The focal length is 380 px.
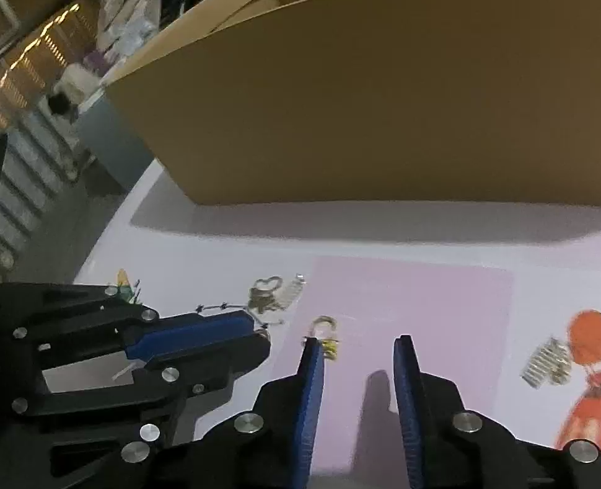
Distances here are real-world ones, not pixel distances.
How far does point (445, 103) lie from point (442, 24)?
0.110ft

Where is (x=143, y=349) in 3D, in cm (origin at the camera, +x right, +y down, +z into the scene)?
(-6.8, 4.3, 14.8)

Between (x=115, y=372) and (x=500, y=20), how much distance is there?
0.255m

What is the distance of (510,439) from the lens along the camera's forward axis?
0.199 ft

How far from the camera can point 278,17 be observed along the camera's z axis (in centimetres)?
12.0

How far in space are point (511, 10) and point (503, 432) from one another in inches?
4.52

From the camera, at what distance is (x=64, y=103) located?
60.74 inches

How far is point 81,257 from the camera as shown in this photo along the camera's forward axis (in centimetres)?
143.7

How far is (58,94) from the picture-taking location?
1.533 metres

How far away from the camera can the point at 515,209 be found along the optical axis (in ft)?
0.503

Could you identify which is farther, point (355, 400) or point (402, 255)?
point (402, 255)

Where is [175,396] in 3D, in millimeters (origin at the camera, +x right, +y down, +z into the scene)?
(-47, 54, 127)

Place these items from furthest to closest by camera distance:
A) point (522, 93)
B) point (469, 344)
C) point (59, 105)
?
point (59, 105), point (469, 344), point (522, 93)

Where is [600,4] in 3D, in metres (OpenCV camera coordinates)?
(0.083, -0.073, 0.068)

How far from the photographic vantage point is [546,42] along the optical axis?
0.290 feet

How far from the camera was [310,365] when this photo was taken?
0.105 m

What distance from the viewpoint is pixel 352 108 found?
14.6 cm

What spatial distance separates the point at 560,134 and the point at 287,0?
30.0 cm

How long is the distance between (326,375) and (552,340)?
0.090 m

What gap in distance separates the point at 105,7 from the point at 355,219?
2.156 meters

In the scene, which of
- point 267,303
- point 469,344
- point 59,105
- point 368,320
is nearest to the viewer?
point 469,344

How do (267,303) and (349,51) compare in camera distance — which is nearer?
(349,51)

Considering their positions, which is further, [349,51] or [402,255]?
[402,255]
